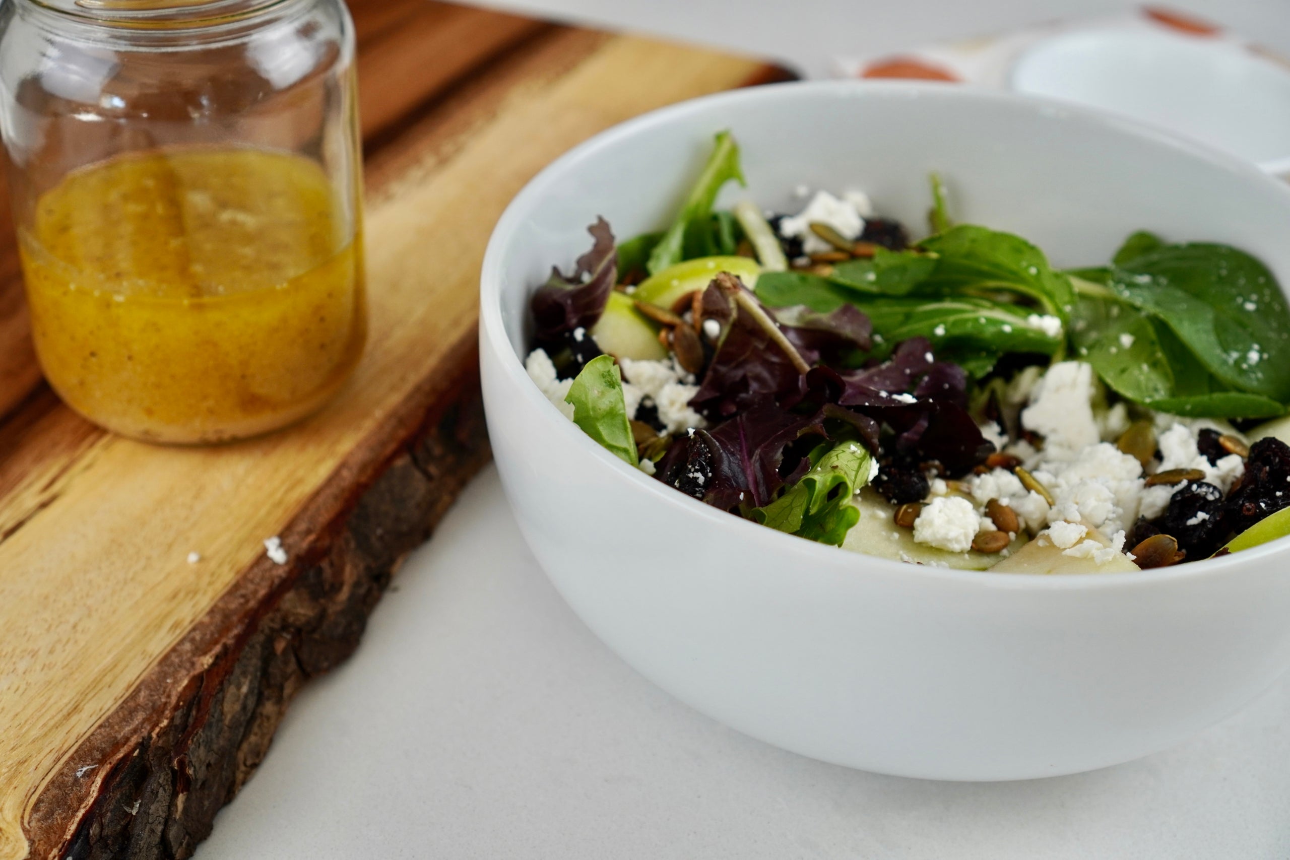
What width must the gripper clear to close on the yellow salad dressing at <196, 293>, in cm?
6.9 cm
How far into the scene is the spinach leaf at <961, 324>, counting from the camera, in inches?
15.2 in
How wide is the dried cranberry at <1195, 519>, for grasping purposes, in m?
0.012 m
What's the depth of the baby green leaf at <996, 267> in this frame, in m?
0.397 m
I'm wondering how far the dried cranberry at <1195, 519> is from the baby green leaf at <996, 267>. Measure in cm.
7.6 cm
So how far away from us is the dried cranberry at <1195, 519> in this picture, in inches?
13.7 in
